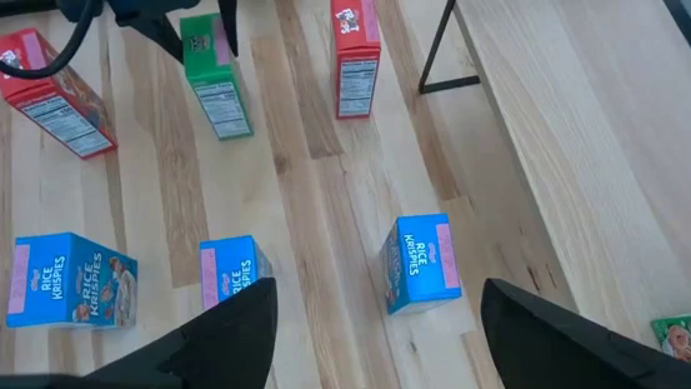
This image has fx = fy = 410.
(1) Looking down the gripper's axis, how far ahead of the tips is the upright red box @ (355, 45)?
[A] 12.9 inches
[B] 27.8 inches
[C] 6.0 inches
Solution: A
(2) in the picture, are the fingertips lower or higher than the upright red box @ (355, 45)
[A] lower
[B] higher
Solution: A
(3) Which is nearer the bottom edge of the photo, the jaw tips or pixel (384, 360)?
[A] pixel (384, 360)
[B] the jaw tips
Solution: A
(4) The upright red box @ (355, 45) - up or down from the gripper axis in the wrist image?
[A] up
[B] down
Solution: A
